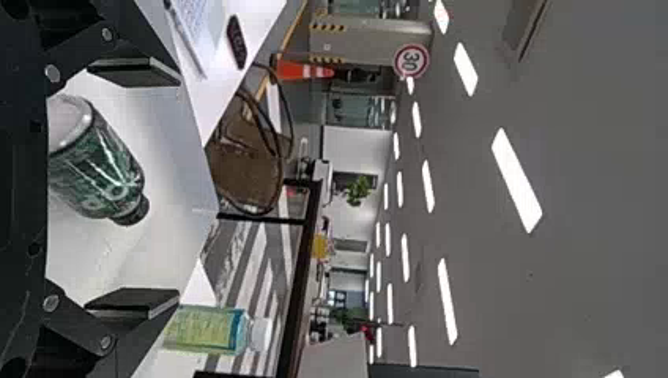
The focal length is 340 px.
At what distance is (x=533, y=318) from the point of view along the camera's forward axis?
2.97m

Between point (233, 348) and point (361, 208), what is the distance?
11261mm

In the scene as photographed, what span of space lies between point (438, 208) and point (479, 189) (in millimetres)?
1706

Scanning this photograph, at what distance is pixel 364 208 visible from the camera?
11.59 meters

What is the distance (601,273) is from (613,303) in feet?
0.64

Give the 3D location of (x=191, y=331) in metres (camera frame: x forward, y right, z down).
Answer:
(0.411, -0.174, 0.175)

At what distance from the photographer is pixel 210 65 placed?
888mm

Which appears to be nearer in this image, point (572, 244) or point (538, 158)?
point (572, 244)

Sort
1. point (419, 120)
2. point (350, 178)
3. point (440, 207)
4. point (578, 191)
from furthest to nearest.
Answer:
point (350, 178)
point (419, 120)
point (440, 207)
point (578, 191)

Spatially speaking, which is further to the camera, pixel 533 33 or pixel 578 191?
pixel 533 33

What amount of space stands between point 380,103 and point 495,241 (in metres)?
7.90

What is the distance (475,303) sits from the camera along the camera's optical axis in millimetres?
4219

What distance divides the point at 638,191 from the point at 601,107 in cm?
65.1

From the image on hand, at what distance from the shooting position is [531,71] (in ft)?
10.70

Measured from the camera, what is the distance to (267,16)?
1392 millimetres

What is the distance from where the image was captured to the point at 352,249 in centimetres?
1194.5

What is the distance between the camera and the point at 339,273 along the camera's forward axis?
12.02m

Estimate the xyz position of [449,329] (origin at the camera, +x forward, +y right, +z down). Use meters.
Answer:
(4.830, 1.642, 2.029)

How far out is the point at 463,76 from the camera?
5.18 metres

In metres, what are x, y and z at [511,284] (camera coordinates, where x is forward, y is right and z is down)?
(3.384, 1.765, 0.966)

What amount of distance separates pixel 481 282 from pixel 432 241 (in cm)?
206.0

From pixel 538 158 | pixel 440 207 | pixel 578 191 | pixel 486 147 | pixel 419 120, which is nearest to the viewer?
pixel 578 191

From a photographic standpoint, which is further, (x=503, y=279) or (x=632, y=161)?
(x=503, y=279)
